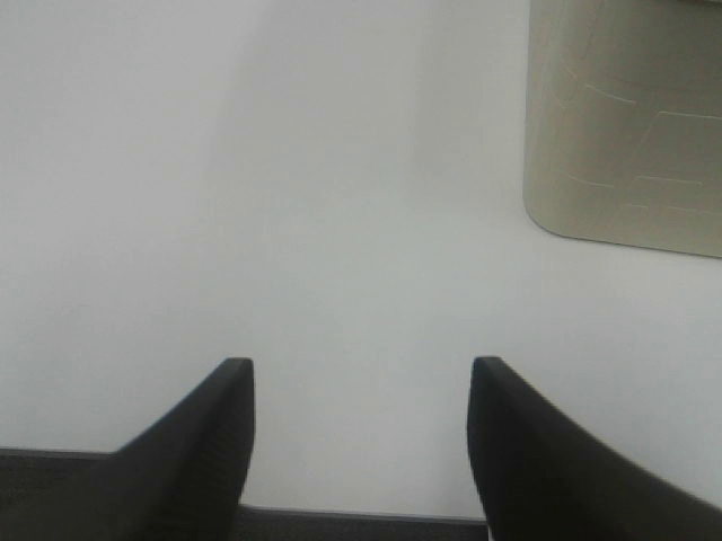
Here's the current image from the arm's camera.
sideways and vertical correction to aim the gripper at the beige round-cornered box located at x=621, y=124? A rough figure will do. Answer: right by 13 centimeters; up by 3 centimeters
How far must I push the gripper forward so the fingertips line up with the beige round-cornered box located at x=621, y=124? A rough figure will do. Answer: approx. 18 centimeters
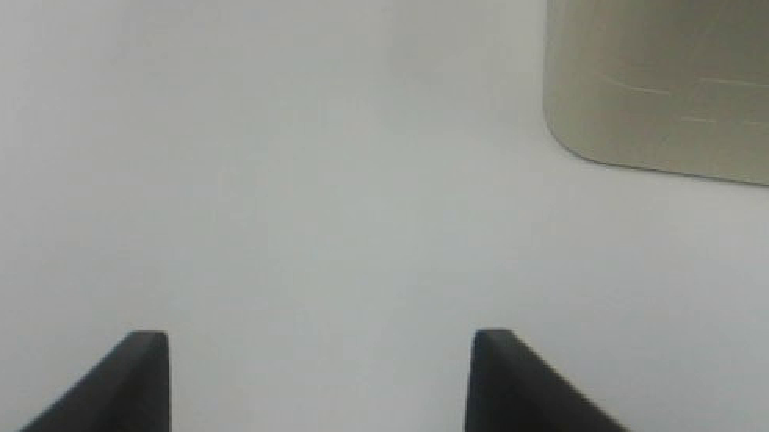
sideways and vertical correction to aim the gripper at the beige rounded box located at x=686, y=8? A rough figure will do. Answer: right by 13 centimeters; up by 3 centimeters
How far must I push the gripper forward so the fingertips line up with the beige rounded box located at x=686, y=8? A rough figure will do. Answer: approx. 18 centimeters
